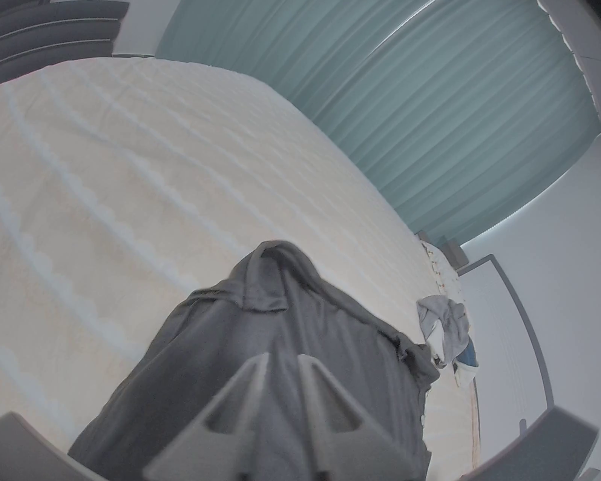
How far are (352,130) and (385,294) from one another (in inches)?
51.05

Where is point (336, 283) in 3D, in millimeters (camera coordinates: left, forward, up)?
(-61, 324, -72)

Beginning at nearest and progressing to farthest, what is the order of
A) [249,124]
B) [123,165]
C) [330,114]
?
[123,165] < [249,124] < [330,114]

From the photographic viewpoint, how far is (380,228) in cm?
71.2

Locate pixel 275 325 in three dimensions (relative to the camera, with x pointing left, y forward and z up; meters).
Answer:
(0.026, 0.195, -0.090)

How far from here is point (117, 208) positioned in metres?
0.147

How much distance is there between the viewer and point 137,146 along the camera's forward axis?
0.649 feet

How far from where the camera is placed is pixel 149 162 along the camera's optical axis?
19.8 cm

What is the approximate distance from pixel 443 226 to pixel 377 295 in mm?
1588

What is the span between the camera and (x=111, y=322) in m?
0.101

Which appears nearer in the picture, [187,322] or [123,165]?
[187,322]

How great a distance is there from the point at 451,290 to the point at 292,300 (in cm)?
115.6

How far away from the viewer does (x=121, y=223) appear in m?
0.145

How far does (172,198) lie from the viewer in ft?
0.656

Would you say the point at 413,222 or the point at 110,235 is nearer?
the point at 110,235

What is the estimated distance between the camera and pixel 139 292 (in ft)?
0.424

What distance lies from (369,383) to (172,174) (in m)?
0.409

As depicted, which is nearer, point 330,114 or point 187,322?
point 187,322

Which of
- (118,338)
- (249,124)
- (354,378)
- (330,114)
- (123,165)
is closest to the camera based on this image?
(118,338)

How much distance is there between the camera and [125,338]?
0.103 meters

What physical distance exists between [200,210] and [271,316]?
0.499 feet

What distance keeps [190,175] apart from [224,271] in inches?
5.65

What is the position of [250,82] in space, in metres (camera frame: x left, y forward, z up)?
(0.228, 0.814, 0.800)
